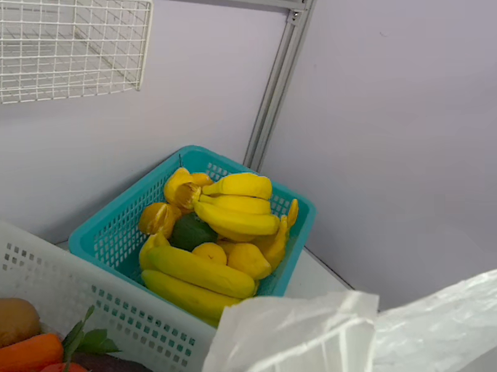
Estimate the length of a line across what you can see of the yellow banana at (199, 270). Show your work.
Real size ≈ 15.7 cm
Edges: (147, 252), (255, 291)
Apparent size = √((255 - 147)² + (291 - 252)²) = 115 px
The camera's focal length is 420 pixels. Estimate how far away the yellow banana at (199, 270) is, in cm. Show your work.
Distance = focal length × real size / apparent size = 420 × 15.7 / 115 = 57.3 cm
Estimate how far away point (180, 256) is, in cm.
56.1
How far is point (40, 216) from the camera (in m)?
0.609
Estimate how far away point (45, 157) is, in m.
0.570
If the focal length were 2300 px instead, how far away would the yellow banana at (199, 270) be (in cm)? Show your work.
Distance = focal length × real size / apparent size = 2300 × 15.7 / 115 = 314.0 cm
